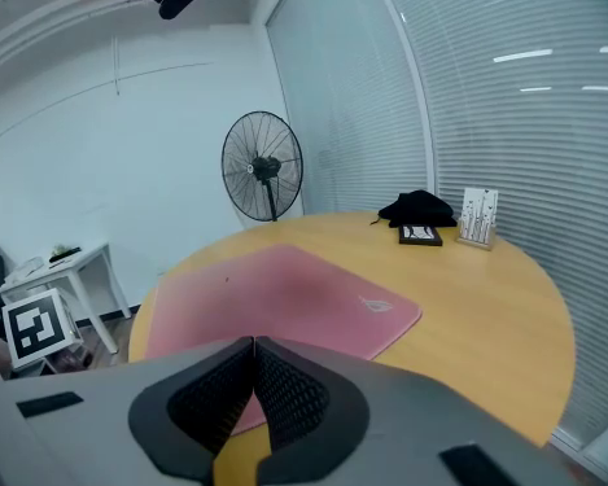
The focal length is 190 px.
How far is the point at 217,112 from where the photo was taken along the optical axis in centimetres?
132.3

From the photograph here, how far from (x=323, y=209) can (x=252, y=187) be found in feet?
1.776

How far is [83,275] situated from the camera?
0.997 m

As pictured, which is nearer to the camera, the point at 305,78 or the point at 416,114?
the point at 416,114

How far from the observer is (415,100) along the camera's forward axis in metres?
0.674

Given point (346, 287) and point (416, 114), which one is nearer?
point (346, 287)

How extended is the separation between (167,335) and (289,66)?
1726 mm

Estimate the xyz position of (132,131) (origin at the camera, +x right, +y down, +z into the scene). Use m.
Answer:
(-1.278, -0.895, 1.027)

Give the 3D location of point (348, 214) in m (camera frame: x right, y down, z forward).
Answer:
(0.197, -0.125, 0.877)

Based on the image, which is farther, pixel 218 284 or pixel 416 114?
pixel 416 114

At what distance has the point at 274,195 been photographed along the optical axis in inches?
54.09

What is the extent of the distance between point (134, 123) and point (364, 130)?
164.4cm

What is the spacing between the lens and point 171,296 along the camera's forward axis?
1.203ft

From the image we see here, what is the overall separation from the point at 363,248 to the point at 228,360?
48.4cm

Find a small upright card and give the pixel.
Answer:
[477, 217]

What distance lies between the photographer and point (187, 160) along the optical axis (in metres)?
1.305

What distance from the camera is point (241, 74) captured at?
1.331m

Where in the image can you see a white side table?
[61,267]

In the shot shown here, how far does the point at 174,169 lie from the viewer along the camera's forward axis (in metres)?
1.270

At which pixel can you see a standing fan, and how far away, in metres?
[262,166], 1.266 metres
